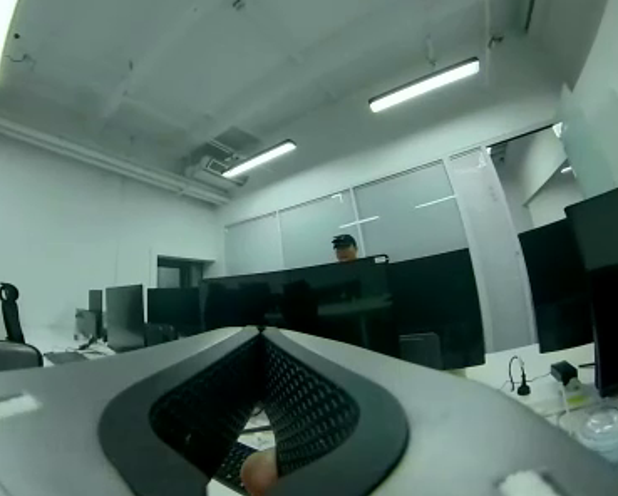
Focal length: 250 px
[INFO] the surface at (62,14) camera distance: 0.94 m
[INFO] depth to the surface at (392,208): 2.96 m
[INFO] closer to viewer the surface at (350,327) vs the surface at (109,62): The surface at (350,327)
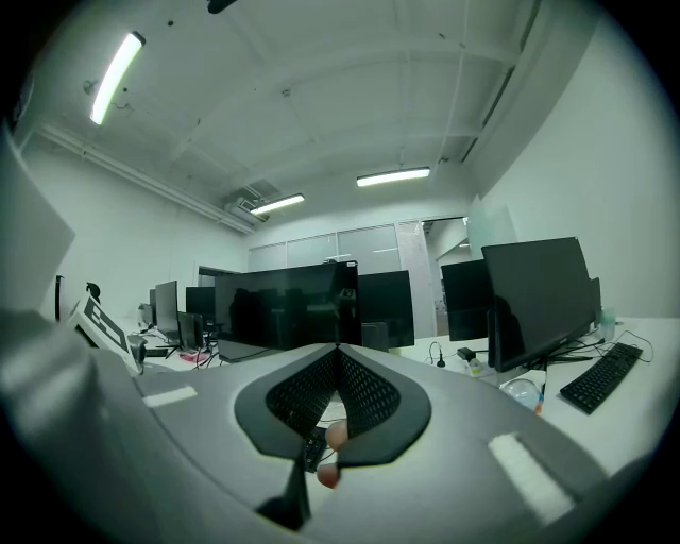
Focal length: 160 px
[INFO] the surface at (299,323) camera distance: 0.44 m
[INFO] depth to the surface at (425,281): 2.62 m
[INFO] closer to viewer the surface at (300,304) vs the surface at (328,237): The surface at (300,304)
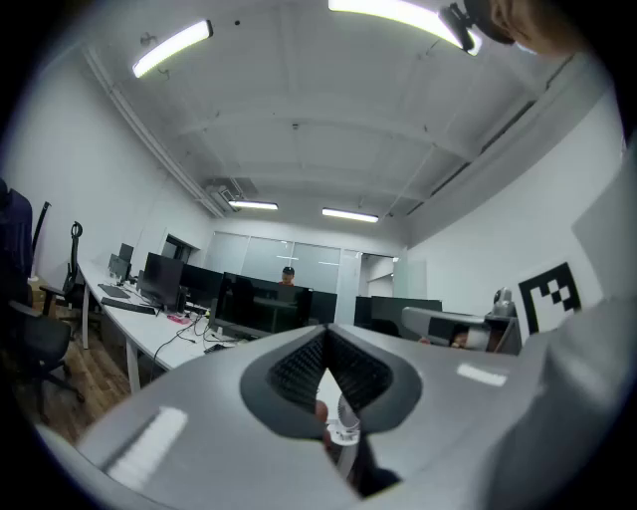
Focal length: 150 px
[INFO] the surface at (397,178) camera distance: 2.68 m
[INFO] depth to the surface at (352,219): 3.75 m
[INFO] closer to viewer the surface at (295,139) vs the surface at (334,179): The surface at (295,139)
